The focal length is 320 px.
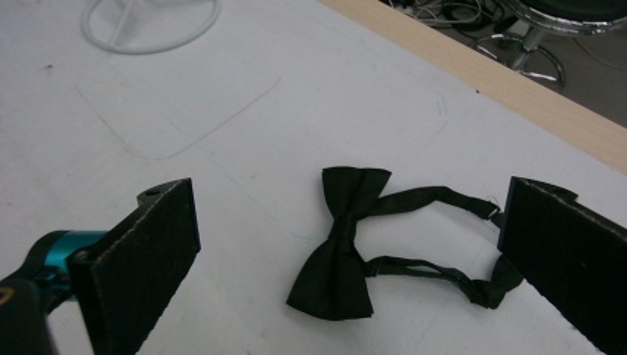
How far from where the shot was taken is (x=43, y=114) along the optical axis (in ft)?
0.85

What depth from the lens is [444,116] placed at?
10.20 inches

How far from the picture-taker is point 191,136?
9.74 inches

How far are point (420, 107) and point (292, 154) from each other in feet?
0.38

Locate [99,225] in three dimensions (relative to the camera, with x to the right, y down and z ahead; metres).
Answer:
(-0.140, 0.032, 0.209)

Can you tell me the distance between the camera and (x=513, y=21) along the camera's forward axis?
4.203ft

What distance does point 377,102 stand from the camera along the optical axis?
266 mm

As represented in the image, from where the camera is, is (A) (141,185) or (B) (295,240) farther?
(A) (141,185)

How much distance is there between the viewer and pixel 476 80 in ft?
0.97

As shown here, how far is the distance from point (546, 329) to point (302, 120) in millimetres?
206

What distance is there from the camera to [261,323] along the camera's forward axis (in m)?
0.18

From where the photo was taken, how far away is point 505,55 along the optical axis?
1.24 meters

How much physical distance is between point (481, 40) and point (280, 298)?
145.7 cm

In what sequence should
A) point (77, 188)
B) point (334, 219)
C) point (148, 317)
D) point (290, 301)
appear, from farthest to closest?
1. point (77, 188)
2. point (334, 219)
3. point (290, 301)
4. point (148, 317)

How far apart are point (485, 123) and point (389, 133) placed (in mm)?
79

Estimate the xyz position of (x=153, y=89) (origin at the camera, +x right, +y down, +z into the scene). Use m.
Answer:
(-0.137, -0.075, 0.274)

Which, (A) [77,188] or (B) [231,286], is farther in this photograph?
(A) [77,188]
